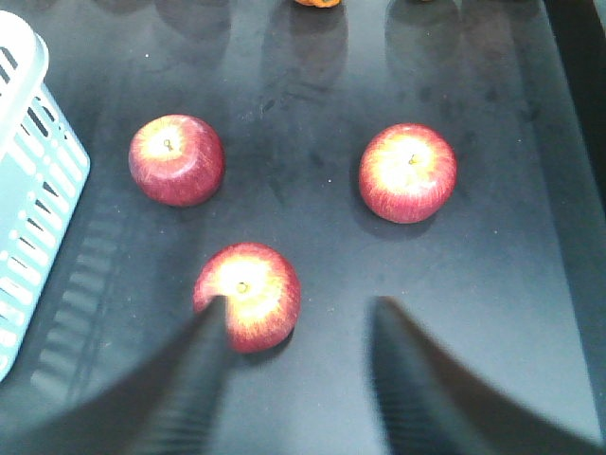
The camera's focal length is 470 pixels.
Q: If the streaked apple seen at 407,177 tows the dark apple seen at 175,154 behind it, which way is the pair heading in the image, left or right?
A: right
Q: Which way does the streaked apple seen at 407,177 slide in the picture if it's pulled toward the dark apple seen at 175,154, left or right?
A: left
